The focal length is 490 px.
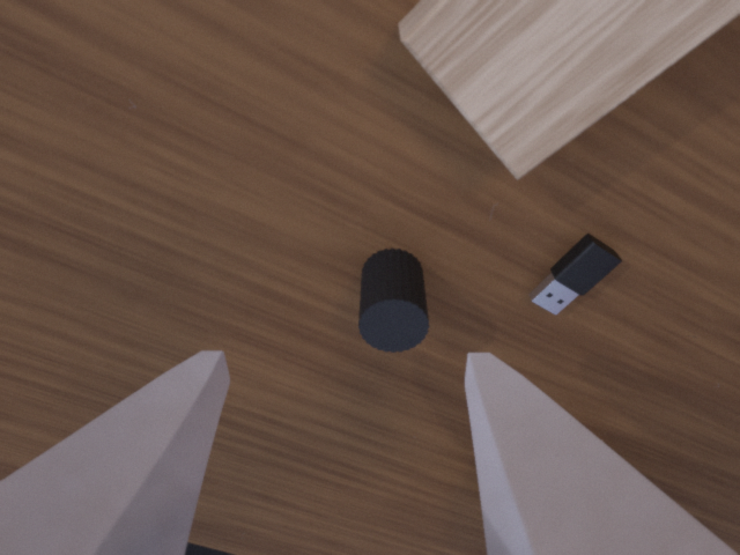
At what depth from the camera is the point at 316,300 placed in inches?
7.31

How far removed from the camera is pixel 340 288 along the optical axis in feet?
0.598

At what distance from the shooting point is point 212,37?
0.133 m

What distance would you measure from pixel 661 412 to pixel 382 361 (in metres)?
0.128

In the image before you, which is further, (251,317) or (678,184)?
(251,317)

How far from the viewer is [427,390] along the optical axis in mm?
214

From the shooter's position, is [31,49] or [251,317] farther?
[251,317]

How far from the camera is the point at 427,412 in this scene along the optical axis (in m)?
0.222

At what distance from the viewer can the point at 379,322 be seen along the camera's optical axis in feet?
0.503

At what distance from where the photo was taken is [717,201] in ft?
0.520

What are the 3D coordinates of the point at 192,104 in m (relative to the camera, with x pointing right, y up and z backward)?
(-0.052, 0.051, -0.144)

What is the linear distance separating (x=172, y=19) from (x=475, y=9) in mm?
80

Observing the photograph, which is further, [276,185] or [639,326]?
[639,326]

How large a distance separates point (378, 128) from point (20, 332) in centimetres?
16.6

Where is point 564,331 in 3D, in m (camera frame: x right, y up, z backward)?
(0.076, -0.021, -0.192)

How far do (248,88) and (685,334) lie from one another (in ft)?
0.600

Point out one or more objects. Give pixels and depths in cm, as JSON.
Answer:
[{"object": "cap", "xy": [393, 301], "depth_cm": 14.8}, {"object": "plug", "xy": [575, 274], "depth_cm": 16.7}]

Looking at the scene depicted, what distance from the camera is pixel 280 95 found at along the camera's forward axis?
14.2cm
